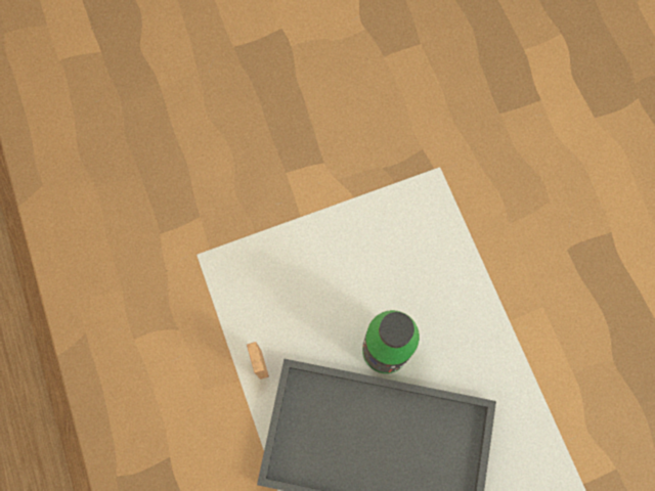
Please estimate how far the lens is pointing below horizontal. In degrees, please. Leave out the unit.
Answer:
74
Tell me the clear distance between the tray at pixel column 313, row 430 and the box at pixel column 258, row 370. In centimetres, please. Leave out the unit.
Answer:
1.2
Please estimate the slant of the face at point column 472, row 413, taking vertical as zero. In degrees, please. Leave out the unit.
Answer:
90
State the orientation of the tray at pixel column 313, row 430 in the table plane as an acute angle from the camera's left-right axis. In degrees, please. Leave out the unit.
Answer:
11
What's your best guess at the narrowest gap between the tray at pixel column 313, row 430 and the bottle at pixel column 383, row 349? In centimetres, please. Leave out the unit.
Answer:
0.7
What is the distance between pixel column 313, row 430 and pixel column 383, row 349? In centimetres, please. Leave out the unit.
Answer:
13.7
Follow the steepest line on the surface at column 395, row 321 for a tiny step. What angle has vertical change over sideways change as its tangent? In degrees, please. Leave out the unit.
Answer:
0
